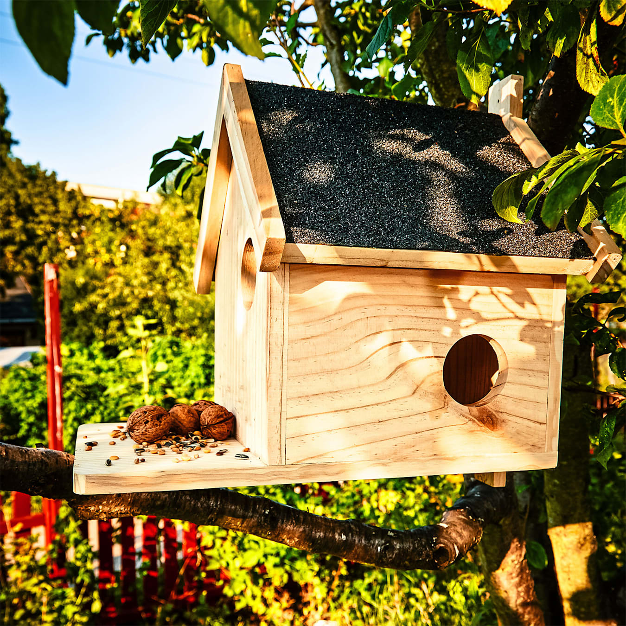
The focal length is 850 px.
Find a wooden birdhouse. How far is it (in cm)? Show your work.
Pixel: (377, 290)
Edges: (339, 95), (414, 474)
Size in the image = sqrt((414 - 339)^2 + (474 - 95)^2) = 386 px
Physical size ≈ 29.8 cm
Depth = focal length * physical size / size in the image = 850 * 29.8 / 386 = 65.6 cm
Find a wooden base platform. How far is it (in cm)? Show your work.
Pixel: (254, 468)
Edges: (73, 468), (554, 464)
Size in the image = sqrt((554 - 73)^2 + (468 - 464)^2) = 481 px
Physical size ≈ 35.1 cm
Depth = focal length * physical size / size in the image = 850 * 35.1 / 481 = 62.0 cm
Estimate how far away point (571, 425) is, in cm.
95.9
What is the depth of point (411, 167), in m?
0.68
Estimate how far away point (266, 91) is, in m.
0.68
